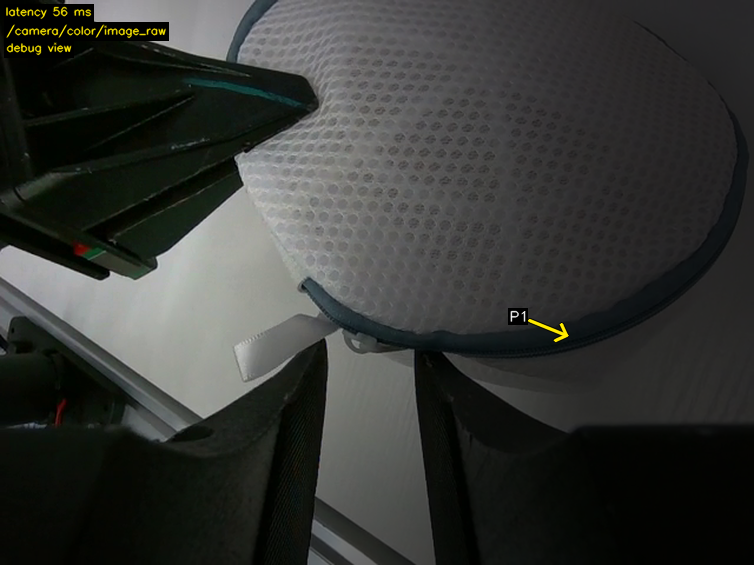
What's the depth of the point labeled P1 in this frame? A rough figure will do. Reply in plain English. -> The point labeled P1 sits about 12 cm away.
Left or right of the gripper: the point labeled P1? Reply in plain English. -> Right.
